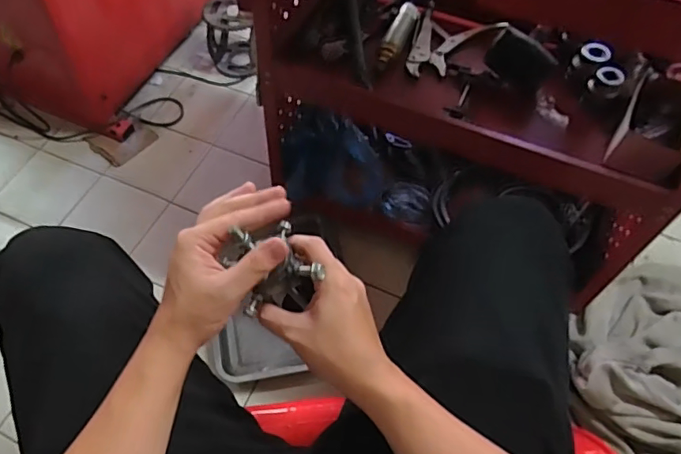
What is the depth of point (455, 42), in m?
0.90
